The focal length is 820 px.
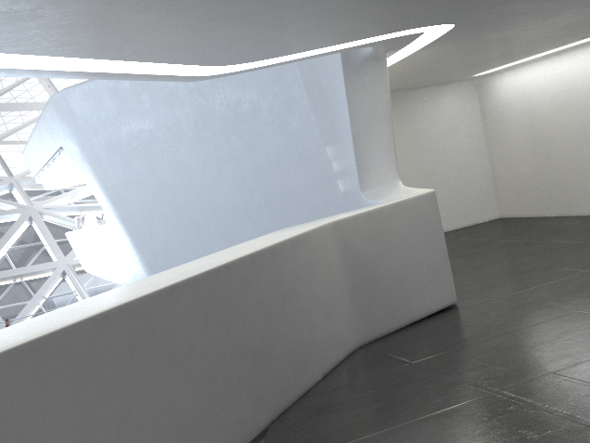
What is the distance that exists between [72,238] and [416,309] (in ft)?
87.9

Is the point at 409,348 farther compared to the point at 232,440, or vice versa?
the point at 409,348

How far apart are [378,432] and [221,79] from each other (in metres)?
12.0

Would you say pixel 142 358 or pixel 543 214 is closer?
pixel 142 358

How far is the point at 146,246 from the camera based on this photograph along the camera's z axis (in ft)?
69.3

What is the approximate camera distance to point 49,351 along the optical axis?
5686 millimetres

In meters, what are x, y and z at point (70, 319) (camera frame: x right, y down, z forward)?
(-1.63, 0.71, 6.11)

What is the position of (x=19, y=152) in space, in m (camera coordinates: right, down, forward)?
(-16.63, -4.17, 50.41)

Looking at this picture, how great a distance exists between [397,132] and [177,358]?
49.1 ft

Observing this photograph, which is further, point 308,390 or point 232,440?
point 308,390

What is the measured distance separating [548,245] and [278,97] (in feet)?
20.2

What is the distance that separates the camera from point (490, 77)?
69.6 feet

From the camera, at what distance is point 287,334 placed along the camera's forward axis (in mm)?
8926

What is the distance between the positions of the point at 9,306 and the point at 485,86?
111 feet

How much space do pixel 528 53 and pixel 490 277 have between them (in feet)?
20.0

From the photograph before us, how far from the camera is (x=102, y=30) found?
640 cm

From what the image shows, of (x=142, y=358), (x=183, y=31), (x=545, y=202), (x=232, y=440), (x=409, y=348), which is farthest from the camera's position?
(x=545, y=202)

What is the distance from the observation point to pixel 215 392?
7475 millimetres

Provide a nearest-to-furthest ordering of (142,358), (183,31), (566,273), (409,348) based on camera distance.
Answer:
(142,358), (183,31), (409,348), (566,273)

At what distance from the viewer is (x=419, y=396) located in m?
8.11

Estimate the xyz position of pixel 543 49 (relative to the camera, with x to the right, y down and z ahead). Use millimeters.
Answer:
(5278, -3647, 17118)

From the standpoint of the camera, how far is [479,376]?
27.3 ft

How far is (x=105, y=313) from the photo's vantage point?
627cm
